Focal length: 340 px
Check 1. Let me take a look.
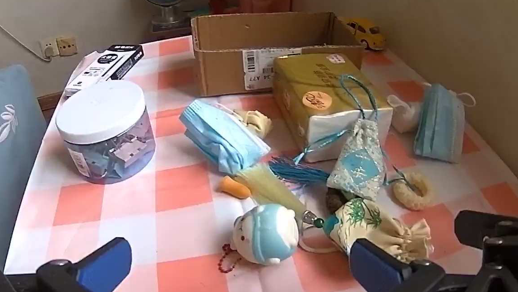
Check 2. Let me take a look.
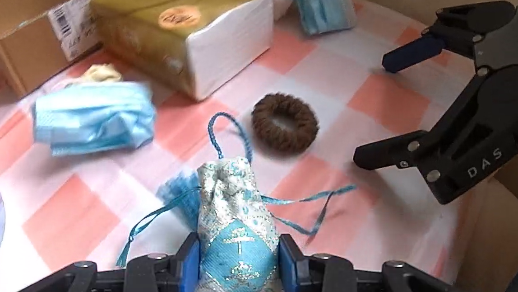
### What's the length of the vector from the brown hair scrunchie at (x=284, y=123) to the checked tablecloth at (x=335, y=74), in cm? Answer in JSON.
{"result_cm": 7.7}

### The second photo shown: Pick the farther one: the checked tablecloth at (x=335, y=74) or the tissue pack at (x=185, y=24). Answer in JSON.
{"result": "checked tablecloth"}

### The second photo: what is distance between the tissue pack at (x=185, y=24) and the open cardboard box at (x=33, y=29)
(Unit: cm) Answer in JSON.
{"result_cm": 14.3}

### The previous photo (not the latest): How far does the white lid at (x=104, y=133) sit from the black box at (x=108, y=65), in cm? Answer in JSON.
{"result_cm": 25.2}

